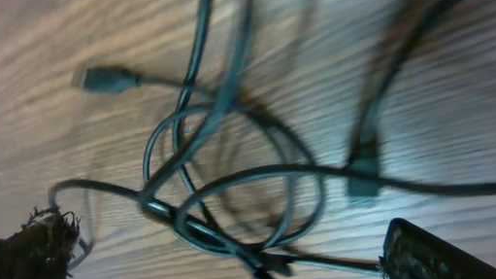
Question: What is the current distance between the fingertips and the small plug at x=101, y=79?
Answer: Around 14 centimeters to the small plug at x=101, y=79.

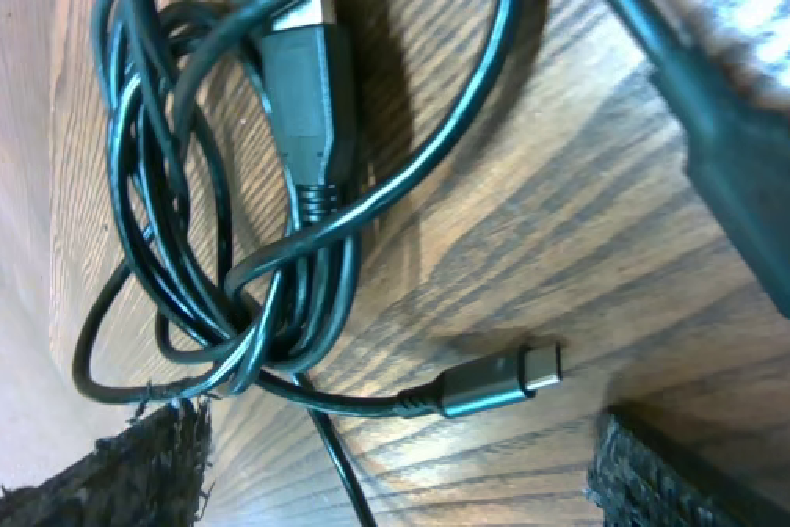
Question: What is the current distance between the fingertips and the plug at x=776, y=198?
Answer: Around 7 centimeters to the plug at x=776, y=198.

